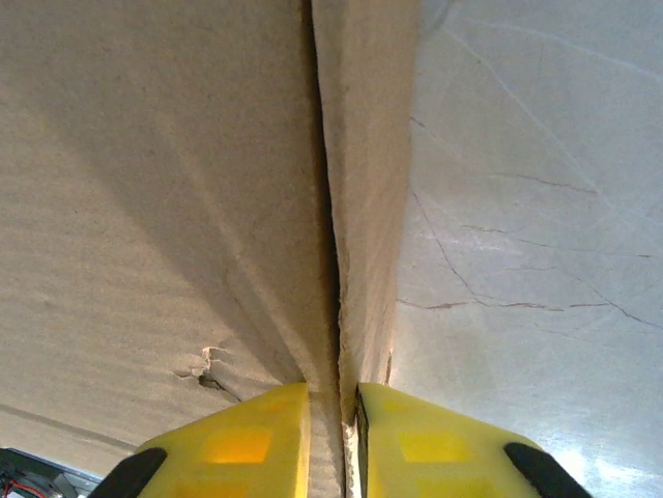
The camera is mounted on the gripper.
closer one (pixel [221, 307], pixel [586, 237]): Pixel [586, 237].
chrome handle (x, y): No chrome handle visible.
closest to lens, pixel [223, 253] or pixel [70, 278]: Pixel [223, 253].
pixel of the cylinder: No cylinder in view.
